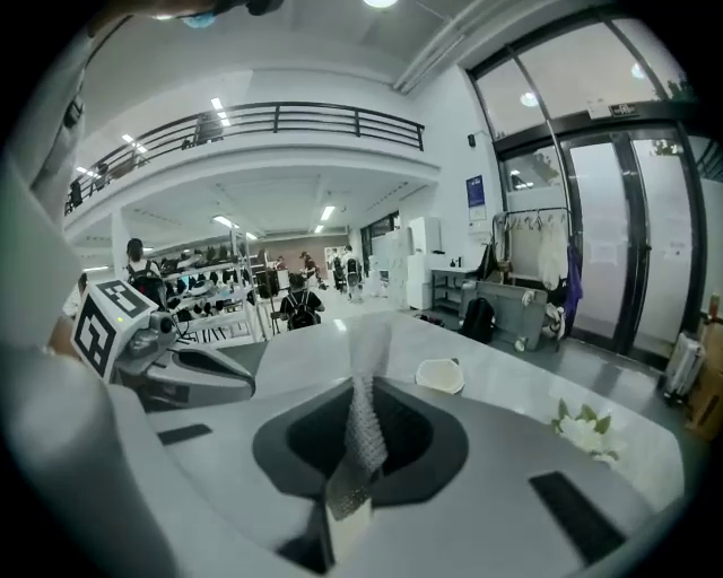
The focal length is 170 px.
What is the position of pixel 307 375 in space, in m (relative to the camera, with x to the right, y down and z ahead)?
(-0.158, 0.224, 0.421)

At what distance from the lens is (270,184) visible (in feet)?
8.123

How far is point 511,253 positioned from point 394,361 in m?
2.464

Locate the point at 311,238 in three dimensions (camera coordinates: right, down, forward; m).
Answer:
(-1.634, -1.618, 4.807)

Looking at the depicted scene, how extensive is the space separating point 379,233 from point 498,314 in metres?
3.944

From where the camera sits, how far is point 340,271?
4599mm

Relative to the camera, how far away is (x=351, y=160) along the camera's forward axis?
2006mm

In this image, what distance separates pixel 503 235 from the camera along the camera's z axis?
6.015ft

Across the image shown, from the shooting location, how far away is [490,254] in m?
1.975

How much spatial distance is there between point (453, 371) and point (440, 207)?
3156 millimetres

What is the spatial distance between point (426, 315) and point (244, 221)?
4.941 meters

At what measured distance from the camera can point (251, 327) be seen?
2.025 meters

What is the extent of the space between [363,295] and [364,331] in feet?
14.765

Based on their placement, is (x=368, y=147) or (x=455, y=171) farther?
(x=455, y=171)

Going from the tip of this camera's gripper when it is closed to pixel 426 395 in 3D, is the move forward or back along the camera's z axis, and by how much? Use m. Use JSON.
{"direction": "back", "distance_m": 0.031}

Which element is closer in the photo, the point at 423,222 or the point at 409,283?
the point at 423,222

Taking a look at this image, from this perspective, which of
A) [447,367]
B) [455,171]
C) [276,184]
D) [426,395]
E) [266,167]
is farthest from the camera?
[276,184]

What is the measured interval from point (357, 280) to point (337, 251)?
1.371 m

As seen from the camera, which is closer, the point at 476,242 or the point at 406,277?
the point at 476,242

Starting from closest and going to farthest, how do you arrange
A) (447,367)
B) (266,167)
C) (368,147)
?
1. (447,367)
2. (266,167)
3. (368,147)

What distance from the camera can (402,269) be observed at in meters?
3.391

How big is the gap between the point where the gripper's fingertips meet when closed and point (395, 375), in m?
0.343

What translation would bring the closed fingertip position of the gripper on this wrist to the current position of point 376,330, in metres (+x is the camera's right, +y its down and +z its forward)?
(0.015, -0.025, 0.019)

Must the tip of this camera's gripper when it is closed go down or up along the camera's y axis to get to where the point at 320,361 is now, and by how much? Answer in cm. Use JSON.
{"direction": "down", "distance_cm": 15.5}

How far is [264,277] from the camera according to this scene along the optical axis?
8.273 ft

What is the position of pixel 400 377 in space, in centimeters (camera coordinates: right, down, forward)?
(8.5, 21.0, 39.1)

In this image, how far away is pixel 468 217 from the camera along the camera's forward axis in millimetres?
2253
